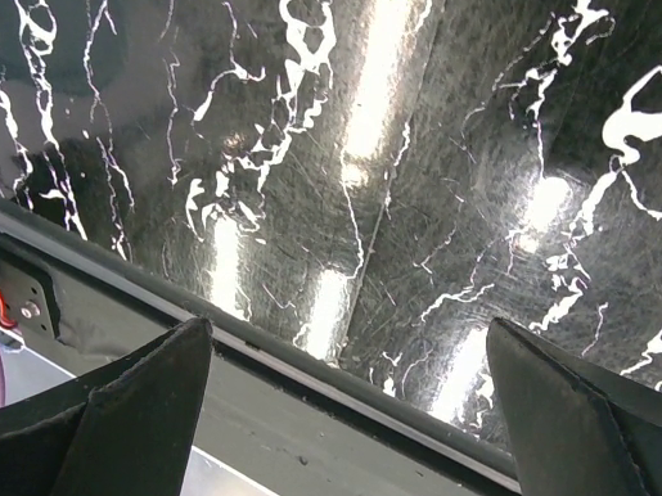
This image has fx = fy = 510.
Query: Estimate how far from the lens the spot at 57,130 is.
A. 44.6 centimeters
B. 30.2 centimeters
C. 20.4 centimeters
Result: B
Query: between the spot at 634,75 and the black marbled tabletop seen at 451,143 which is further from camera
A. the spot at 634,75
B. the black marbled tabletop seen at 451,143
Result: B
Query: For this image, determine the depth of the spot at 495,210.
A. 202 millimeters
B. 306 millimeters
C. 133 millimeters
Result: A
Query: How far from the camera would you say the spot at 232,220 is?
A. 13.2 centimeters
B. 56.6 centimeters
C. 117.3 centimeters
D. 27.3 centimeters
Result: D
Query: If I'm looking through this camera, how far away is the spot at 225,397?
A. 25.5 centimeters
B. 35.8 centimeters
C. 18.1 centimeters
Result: B
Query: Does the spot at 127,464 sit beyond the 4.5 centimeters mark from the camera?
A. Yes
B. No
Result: A
